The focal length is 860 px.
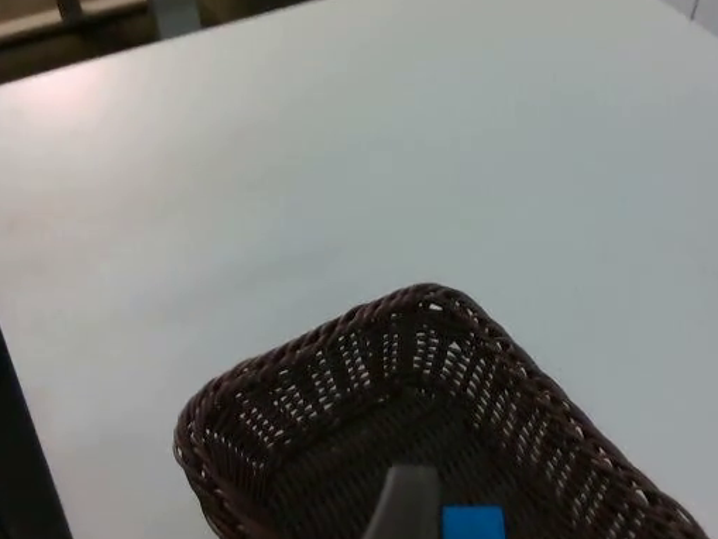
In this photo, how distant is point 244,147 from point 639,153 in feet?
1.08

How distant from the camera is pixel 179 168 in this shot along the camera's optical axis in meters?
0.70

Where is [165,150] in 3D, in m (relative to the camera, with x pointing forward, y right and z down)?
(0.721, -0.159, -0.098)

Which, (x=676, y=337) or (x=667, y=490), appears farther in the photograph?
(x=676, y=337)

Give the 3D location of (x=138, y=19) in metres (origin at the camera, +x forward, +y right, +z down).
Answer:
(2.330, -0.580, -0.662)

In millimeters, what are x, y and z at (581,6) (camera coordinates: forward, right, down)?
(882, 228, -269)

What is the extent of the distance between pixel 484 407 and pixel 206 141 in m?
0.35

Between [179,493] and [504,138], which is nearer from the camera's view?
[179,493]

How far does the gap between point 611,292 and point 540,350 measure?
0.08 metres

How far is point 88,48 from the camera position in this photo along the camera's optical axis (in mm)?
2224

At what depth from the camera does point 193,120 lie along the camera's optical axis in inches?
29.52

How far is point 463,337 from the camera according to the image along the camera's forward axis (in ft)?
1.69

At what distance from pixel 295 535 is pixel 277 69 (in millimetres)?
472

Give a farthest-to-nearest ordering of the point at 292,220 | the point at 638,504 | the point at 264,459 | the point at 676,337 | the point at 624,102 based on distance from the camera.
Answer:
1. the point at 624,102
2. the point at 292,220
3. the point at 676,337
4. the point at 264,459
5. the point at 638,504

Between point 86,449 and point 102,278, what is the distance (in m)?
0.14

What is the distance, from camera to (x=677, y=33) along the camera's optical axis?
84.5 centimetres

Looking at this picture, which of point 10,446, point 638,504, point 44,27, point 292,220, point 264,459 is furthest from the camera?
point 44,27

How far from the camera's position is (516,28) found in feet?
2.80

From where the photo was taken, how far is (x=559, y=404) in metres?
0.47

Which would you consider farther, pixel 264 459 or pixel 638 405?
pixel 638 405

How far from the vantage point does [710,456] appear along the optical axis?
1.678ft

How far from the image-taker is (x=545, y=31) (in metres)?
0.85

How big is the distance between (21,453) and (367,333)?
3.492 feet
